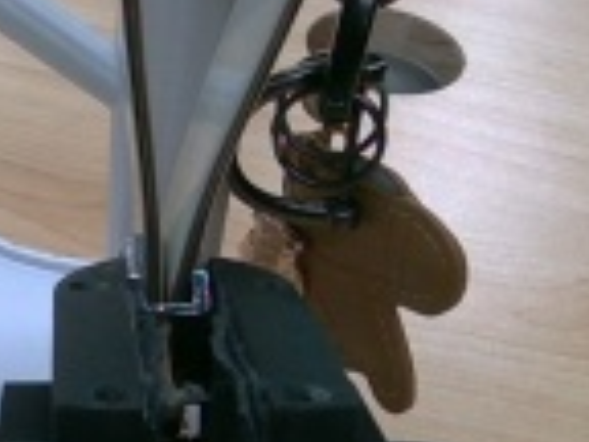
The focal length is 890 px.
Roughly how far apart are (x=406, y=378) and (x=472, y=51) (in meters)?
0.181

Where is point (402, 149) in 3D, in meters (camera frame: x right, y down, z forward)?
(0.029, -0.020, 0.265)

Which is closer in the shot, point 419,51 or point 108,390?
point 108,390

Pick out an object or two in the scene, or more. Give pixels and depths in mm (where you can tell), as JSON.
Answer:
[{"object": "thin metal keyring clip", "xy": [169, 292]}, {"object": "brown wooden figure charm", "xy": [374, 263], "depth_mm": 140}]

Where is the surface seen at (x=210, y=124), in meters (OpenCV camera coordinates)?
(-0.009, -0.010, 0.095)

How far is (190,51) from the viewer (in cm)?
9.2

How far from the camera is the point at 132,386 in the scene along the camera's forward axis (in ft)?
0.255

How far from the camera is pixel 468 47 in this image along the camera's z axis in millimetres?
310

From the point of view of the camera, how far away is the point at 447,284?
0.437ft

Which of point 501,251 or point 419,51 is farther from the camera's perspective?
point 419,51

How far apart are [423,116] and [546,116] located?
37 mm

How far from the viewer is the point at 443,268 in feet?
0.435

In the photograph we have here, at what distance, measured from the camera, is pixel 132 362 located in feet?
0.268

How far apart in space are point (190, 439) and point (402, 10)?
0.252 metres

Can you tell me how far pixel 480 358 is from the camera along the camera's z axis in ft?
0.697

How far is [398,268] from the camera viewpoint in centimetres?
13.7

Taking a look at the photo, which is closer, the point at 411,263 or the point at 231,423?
the point at 231,423

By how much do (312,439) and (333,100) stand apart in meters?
0.059
